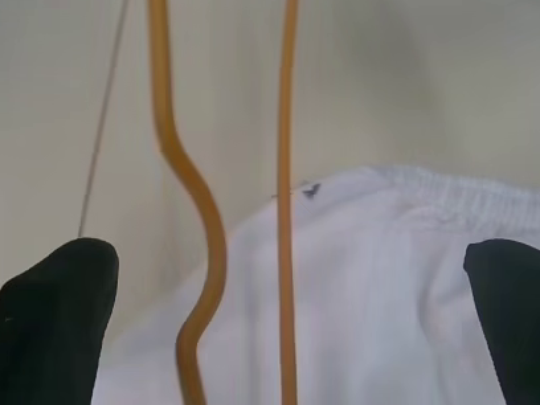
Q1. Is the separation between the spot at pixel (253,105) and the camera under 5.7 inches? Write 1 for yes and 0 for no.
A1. 0

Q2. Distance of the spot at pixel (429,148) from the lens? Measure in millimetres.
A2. Close to 301 millimetres.

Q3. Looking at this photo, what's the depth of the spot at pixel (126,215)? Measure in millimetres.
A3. 311 millimetres, roughly.

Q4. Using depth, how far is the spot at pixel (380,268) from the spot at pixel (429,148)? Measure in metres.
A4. The distance is about 0.093 metres.

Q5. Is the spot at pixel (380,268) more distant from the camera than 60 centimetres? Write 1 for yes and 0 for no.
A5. 0

